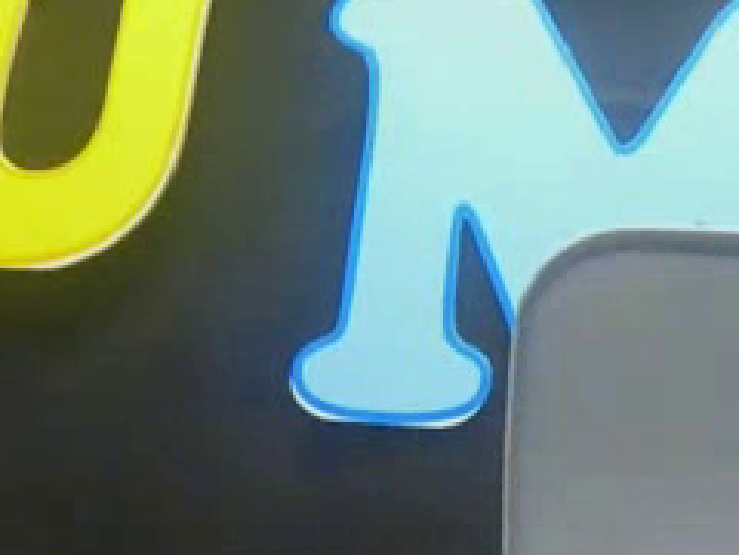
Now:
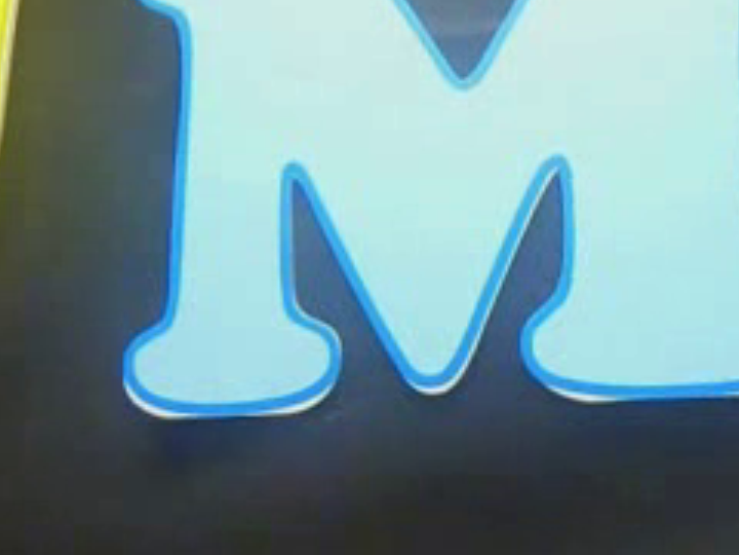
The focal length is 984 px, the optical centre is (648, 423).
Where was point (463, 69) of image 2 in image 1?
[624, 135]
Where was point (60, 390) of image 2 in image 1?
[222, 382]
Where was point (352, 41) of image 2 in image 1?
[526, 97]
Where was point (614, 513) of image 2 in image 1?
hidden
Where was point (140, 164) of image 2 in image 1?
[318, 186]
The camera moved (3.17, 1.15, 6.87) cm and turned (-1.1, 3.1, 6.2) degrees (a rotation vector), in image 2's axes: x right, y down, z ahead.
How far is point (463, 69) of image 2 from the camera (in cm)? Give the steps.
In image 1: (624, 135)
Lens distortion: too large to triangulate
Estimated depth: about 45.6 cm
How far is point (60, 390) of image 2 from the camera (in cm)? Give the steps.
In image 1: (222, 382)
Lens distortion: too large to triangulate
Estimated depth: about 47.2 cm
